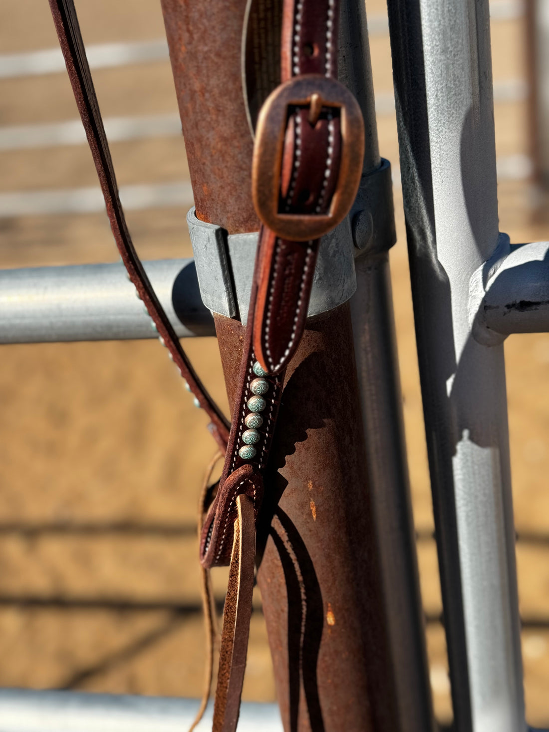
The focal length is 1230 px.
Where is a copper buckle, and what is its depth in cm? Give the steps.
Pixel: (274, 154)
Edges: (291, 239), (318, 75)
Size in the image = √((318 − 291)² + (239 − 75)²) = 166 px
Actual size ≈ 5.7 cm
Depth = focal length × actual size ÷ size in the image = 1230 × 5.7 ÷ 166 = 42.2 cm
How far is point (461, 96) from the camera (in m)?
0.49
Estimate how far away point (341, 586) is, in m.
0.55
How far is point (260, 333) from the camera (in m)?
0.45
